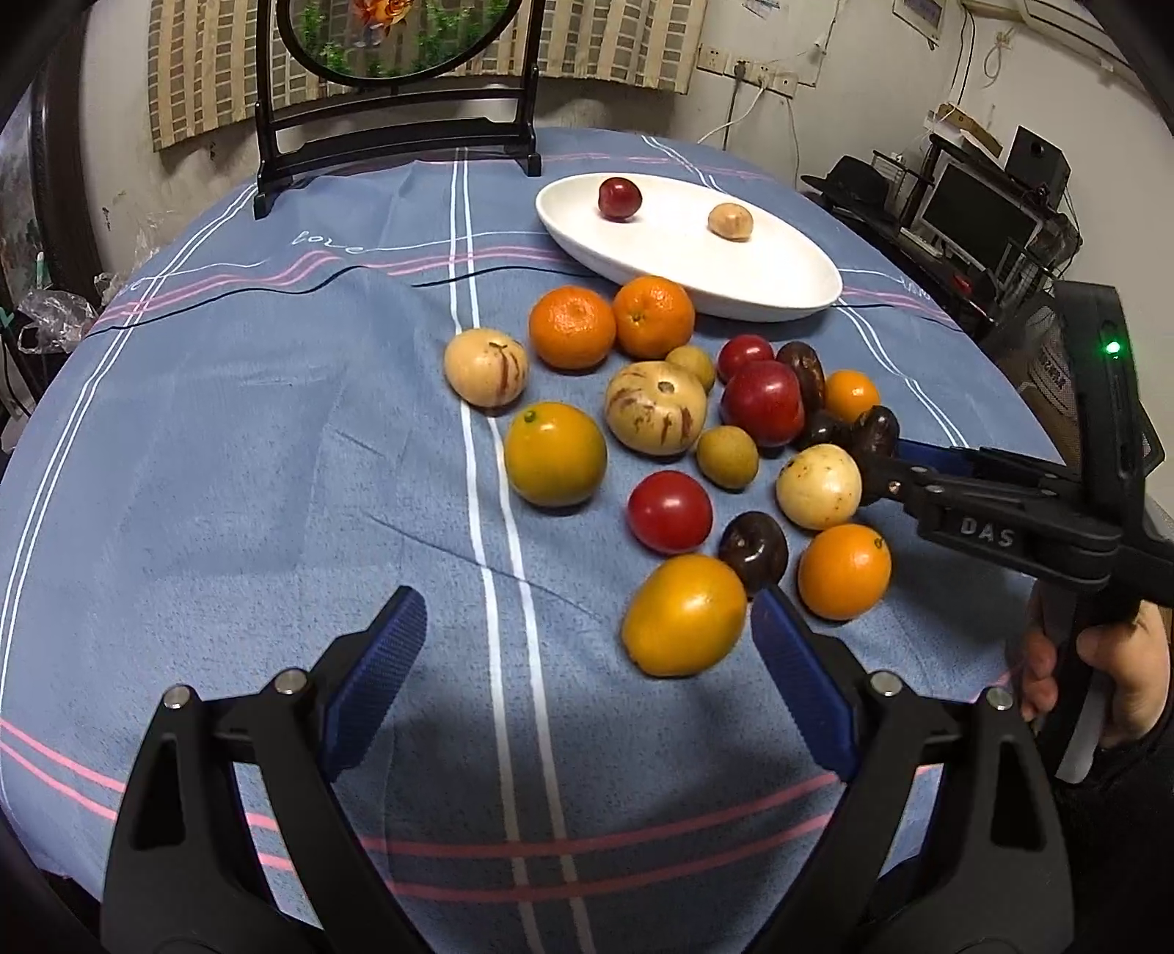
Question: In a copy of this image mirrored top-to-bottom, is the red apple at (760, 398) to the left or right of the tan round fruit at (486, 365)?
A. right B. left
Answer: A

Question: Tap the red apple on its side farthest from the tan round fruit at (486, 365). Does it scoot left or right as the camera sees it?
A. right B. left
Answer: B

